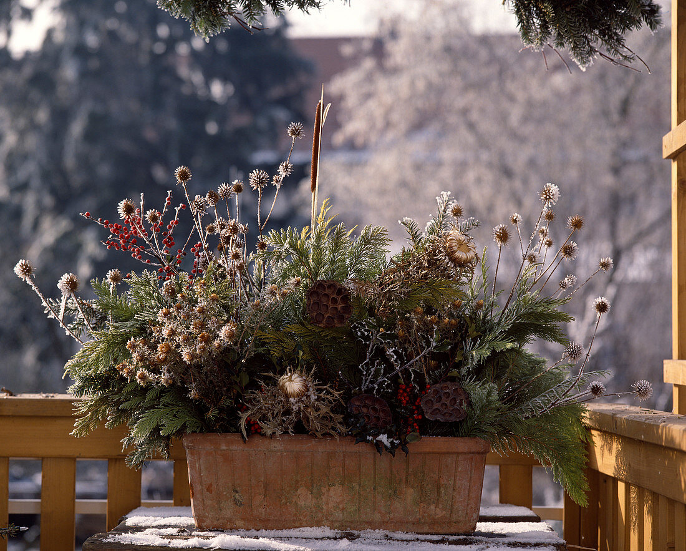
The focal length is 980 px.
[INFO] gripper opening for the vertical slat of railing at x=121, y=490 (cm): 7
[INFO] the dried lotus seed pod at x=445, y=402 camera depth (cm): 160
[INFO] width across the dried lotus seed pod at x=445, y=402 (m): 0.08
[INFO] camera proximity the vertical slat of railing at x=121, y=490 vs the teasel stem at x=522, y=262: teasel stem
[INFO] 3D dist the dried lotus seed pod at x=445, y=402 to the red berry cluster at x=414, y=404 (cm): 7
